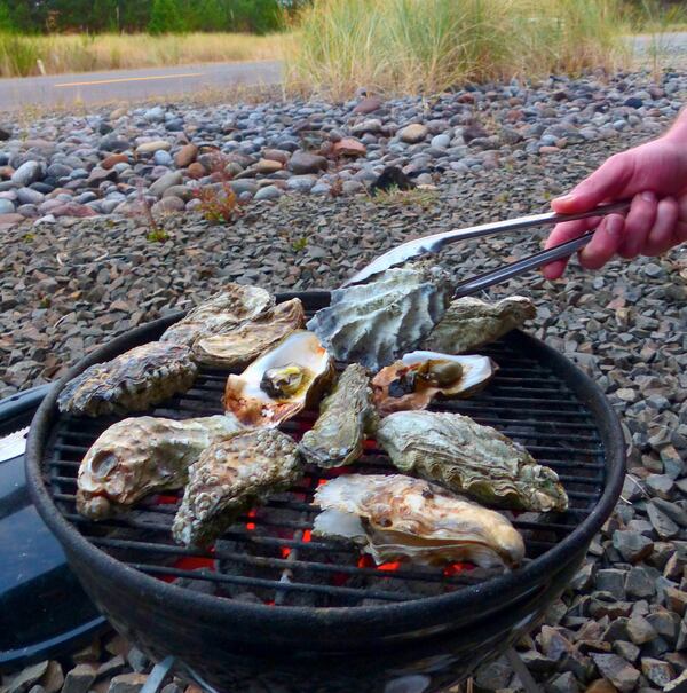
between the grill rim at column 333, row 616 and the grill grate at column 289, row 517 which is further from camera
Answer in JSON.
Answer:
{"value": "grill grate"}
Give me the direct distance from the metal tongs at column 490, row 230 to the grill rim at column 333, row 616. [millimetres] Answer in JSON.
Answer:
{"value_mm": 370}
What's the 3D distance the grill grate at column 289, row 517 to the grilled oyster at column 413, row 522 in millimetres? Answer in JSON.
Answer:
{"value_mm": 118}
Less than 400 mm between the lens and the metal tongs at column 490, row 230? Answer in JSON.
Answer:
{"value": false}
